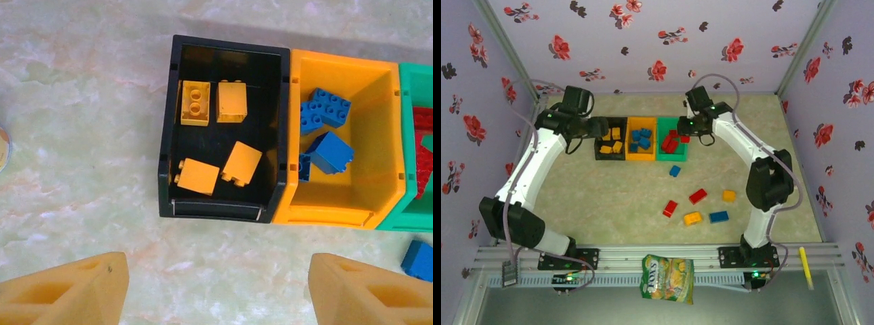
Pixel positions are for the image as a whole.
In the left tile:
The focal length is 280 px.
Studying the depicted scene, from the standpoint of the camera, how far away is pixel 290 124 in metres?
0.274

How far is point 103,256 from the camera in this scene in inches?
3.32

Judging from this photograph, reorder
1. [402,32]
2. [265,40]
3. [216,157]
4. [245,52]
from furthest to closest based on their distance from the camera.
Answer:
[402,32] → [265,40] → [216,157] → [245,52]

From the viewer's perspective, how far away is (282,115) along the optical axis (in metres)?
0.275

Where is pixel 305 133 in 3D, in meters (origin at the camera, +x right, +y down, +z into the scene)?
(0.108, -0.035, 0.340)

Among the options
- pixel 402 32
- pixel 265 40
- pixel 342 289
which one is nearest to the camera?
pixel 342 289

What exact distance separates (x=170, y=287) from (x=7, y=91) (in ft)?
0.975

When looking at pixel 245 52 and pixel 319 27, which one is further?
pixel 319 27

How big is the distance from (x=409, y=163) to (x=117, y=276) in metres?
0.300

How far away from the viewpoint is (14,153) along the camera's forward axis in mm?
316

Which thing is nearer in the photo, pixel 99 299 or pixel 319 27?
pixel 99 299

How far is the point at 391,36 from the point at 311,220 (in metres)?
0.295

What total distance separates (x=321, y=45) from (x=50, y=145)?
0.369m

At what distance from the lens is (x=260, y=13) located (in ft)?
1.240

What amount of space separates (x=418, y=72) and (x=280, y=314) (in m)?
0.309

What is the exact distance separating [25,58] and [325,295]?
400mm

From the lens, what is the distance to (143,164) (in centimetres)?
33.1

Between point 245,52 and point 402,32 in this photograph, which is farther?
point 402,32

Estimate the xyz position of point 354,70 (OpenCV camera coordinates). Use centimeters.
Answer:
(14.9, -9.9, 30.0)

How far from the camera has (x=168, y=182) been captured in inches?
10.30

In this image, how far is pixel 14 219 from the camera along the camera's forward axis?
0.307 meters

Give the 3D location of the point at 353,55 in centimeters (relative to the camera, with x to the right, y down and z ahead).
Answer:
(19.0, -14.8, 38.4)

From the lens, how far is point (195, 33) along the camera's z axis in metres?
0.363
